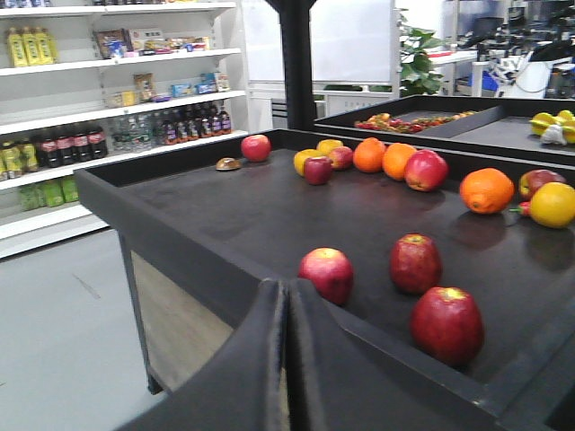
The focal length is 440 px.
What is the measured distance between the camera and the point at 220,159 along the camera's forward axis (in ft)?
4.822

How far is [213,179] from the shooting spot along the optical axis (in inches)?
50.72

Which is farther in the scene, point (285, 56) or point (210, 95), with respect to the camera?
point (210, 95)

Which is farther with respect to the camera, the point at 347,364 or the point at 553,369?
the point at 553,369

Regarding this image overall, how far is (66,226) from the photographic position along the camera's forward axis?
269.9cm

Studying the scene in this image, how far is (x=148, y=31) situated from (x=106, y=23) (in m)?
0.271

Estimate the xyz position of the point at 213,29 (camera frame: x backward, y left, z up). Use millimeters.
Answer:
(-3402, 540, 1326)

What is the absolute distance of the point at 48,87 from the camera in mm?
2809

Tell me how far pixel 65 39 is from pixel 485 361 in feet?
10.012

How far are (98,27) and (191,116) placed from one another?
2.655ft

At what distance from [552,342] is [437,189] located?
0.676m

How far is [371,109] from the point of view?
6.251ft

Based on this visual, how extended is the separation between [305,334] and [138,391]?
1558 mm

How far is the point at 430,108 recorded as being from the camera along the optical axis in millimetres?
2047

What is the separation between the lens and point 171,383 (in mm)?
1247

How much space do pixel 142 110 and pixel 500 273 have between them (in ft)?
8.629

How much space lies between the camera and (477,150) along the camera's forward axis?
1.160m

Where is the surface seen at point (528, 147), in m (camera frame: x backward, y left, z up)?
(-1.325, -0.724, 0.164)

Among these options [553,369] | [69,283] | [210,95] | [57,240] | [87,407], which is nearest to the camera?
[553,369]

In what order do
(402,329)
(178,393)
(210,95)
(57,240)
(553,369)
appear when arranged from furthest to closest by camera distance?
(210,95) > (57,240) > (402,329) > (553,369) > (178,393)

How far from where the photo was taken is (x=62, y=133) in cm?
284.5

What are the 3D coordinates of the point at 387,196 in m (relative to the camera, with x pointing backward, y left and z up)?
(-1.045, -0.243, 0.016)
